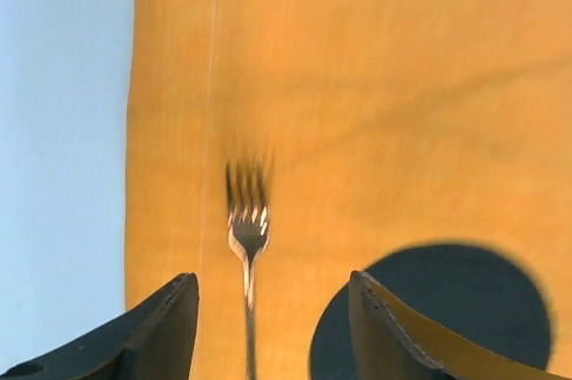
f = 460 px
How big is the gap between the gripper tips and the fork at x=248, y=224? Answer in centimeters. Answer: 12.4
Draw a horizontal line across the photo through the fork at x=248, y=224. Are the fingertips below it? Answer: yes
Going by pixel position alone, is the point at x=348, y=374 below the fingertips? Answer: yes
